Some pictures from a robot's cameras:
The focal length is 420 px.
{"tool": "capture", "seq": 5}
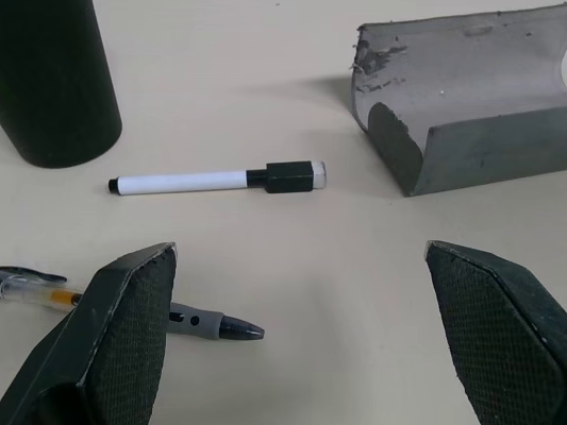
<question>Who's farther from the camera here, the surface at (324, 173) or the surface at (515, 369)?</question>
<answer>The surface at (324, 173).</answer>
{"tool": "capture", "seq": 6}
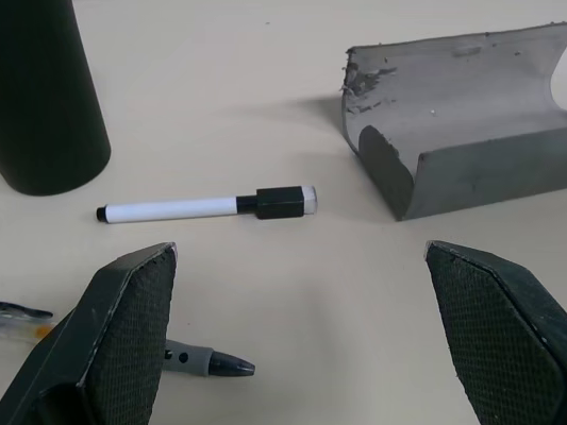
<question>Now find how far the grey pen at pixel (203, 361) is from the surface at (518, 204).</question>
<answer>178 millimetres.</answer>
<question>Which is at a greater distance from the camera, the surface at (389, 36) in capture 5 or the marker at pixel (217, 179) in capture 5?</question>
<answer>The surface at (389, 36) in capture 5.</answer>
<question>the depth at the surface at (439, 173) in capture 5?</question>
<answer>211 millimetres.</answer>
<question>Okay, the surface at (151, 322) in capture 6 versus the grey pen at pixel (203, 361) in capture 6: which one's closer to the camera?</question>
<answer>The surface at (151, 322) in capture 6.</answer>
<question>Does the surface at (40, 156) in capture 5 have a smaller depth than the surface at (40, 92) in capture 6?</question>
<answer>No.</answer>
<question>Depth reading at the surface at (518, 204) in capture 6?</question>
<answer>223 millimetres.</answer>
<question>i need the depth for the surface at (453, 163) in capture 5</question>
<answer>209 millimetres.</answer>
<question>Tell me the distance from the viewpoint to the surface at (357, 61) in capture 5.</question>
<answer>258 millimetres.</answer>
